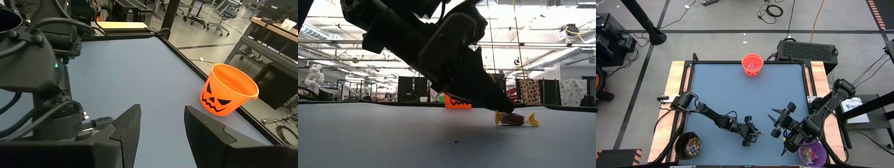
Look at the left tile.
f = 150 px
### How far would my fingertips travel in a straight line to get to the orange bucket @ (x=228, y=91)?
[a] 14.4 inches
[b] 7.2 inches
a

